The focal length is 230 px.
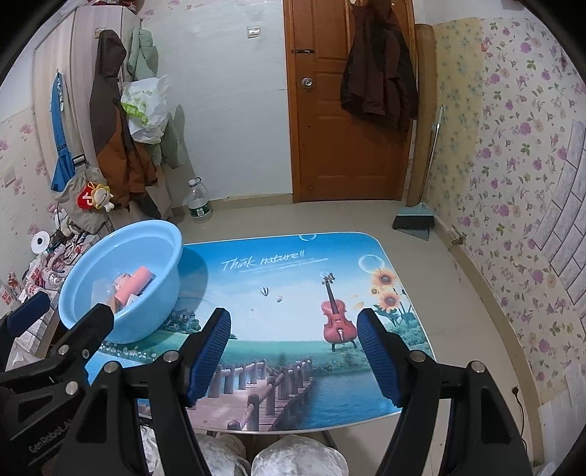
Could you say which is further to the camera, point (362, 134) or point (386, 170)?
point (386, 170)

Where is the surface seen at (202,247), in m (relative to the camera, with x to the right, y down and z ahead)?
(-0.191, 0.018, 0.450)

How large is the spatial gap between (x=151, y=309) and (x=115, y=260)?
0.206 meters

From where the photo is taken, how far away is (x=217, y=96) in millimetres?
1204

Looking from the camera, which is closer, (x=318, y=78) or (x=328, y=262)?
(x=328, y=262)

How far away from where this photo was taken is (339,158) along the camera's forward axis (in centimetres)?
151.7

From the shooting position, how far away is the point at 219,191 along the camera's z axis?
1.633 metres

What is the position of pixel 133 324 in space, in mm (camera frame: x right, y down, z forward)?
(-203, 106, 218)

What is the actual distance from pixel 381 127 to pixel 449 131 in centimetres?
49.4

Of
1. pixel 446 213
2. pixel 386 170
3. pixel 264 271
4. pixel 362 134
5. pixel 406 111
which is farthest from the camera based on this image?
pixel 386 170

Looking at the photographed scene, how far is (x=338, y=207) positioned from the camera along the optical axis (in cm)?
165.1

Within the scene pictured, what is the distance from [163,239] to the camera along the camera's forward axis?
354mm

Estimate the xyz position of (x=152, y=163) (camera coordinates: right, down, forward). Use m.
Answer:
(-0.755, -0.410, 0.994)

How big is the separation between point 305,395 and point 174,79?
5.644ft

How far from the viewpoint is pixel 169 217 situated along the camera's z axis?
1642mm

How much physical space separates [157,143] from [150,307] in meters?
1.080

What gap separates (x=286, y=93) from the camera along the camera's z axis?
123.6 cm

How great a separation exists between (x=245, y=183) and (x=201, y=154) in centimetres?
40.7

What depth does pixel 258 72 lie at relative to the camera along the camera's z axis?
1.133 metres

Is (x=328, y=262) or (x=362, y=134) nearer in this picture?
(x=328, y=262)

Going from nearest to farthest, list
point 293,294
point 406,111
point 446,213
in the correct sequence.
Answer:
point 293,294
point 406,111
point 446,213

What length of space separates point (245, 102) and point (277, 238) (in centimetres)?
122.1

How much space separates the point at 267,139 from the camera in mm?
1421
